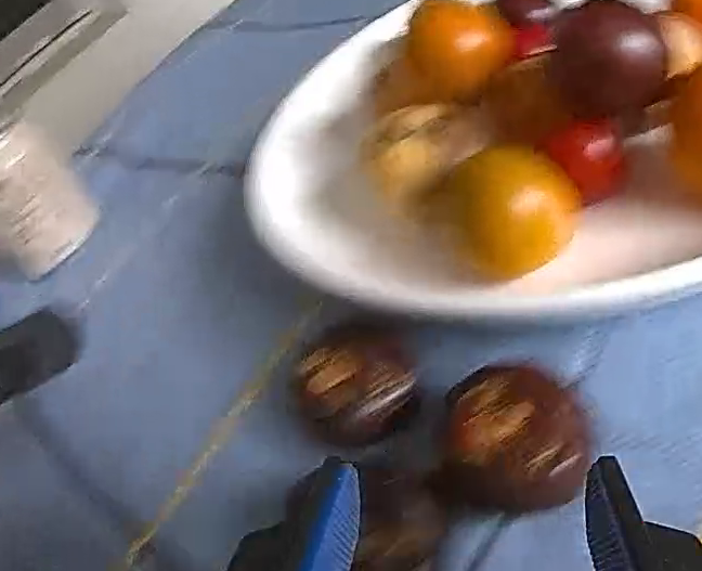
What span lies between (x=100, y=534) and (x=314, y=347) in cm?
11.1

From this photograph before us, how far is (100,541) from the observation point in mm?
218

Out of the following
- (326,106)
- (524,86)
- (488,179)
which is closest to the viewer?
(488,179)

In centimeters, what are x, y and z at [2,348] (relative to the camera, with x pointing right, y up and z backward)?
(-9.6, -1.6, -16.4)

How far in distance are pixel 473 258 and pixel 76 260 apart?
0.279 metres

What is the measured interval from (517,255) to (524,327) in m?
0.026

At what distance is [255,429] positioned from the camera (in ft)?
0.723

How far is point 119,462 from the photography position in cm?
24.2

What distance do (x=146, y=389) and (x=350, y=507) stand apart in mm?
172

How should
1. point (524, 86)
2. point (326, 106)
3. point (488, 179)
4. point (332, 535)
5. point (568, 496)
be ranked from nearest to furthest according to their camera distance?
point (332, 535) < point (568, 496) < point (488, 179) < point (524, 86) < point (326, 106)

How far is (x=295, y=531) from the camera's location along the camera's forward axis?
0.099 meters

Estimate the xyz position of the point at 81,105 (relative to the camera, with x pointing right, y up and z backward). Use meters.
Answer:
(-0.588, 0.380, -1.317)

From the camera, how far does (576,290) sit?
0.147m

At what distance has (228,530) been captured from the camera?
0.644 feet

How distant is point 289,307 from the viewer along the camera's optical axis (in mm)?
257

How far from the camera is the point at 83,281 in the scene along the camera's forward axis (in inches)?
14.11

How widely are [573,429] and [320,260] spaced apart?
0.311 feet

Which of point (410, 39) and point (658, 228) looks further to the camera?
point (410, 39)

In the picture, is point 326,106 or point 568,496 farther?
point 326,106

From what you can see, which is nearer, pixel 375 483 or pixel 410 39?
pixel 375 483

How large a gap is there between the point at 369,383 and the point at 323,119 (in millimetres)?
158

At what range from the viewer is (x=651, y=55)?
17.1cm

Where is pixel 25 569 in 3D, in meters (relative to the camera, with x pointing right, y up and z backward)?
(-0.134, -0.108, -0.225)
